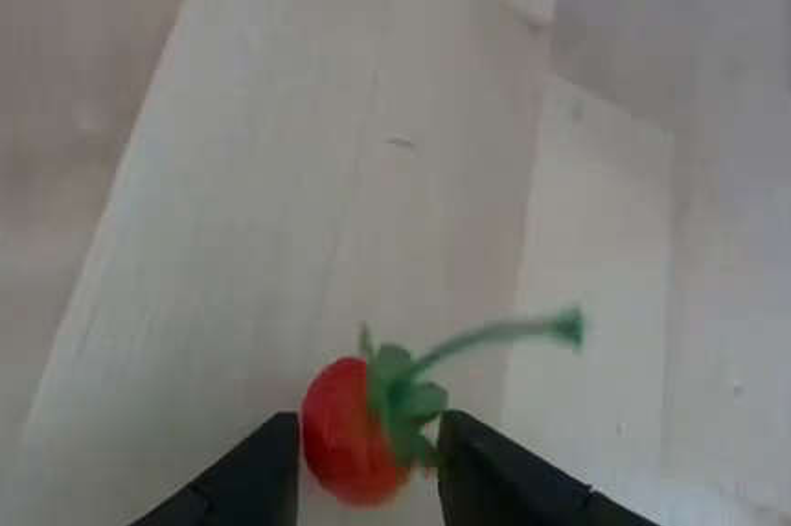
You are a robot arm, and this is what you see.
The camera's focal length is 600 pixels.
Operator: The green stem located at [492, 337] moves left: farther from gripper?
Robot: no
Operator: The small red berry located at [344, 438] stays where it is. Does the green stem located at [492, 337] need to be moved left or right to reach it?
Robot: left
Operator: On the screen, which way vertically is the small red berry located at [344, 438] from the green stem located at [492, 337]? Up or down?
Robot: down
